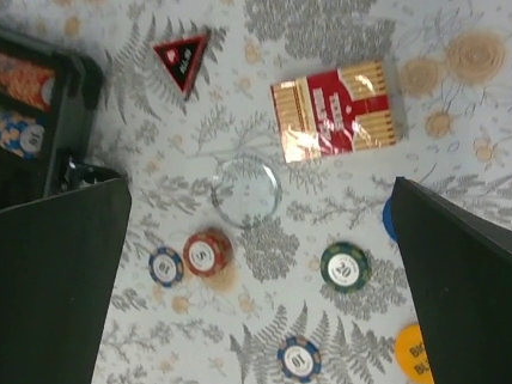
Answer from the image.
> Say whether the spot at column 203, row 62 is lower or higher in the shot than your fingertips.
In the shot, the spot at column 203, row 62 appears higher than the fingertips.
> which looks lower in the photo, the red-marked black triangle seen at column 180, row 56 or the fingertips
The fingertips are lower in the photo.
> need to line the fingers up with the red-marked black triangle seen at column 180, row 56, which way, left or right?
Left for the red-marked black triangle seen at column 180, row 56.
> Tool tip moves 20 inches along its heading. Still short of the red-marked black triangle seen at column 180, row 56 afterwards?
No.
